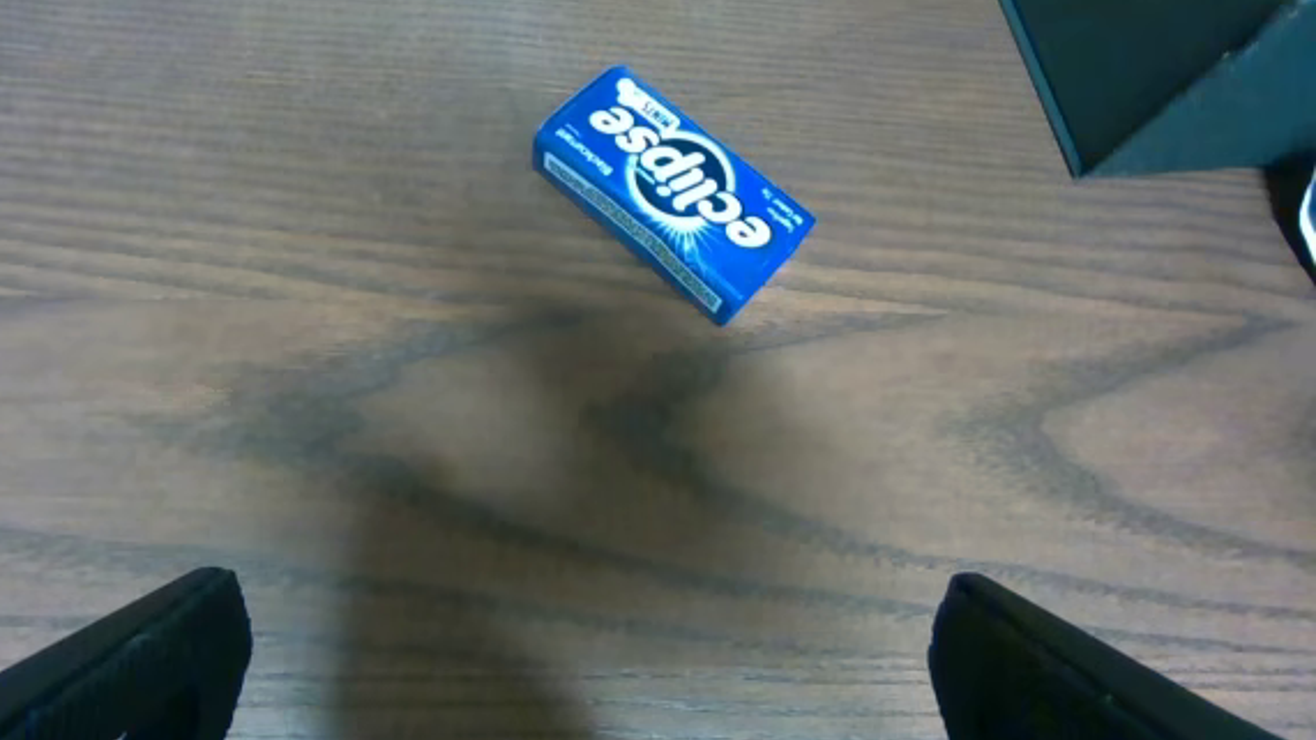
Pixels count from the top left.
Hey, how wide's the blue Eclipse gum box? Reply in plain English. -> The span of the blue Eclipse gum box from edge to edge is 3.9 cm.
How long does the blue Eclipse gum box measure from end to end? Reply in plain English. -> A ruler laid along the blue Eclipse gum box would read about 7.7 cm.
How far back from the lens is the blue Eclipse gum box? Reply in plain English. -> Seen from the camera, the blue Eclipse gum box lies at a depth of 20.9 cm.
